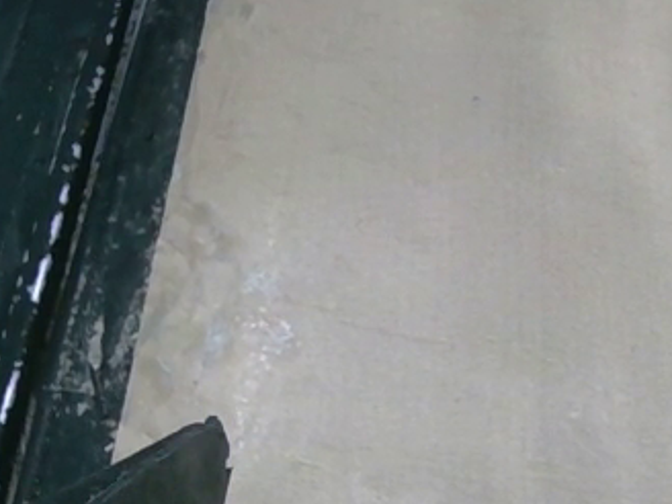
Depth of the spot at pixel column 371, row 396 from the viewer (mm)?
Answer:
Close to 310 mm.
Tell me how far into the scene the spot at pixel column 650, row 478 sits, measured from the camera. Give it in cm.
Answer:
The depth is 27 cm.
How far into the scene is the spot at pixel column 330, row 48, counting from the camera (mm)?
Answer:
Looks like 385 mm.
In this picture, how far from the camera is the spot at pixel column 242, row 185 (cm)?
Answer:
About 36 cm.
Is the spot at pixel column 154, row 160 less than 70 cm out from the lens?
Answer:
yes
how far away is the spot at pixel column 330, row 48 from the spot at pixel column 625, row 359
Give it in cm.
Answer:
About 18 cm, straight-line.
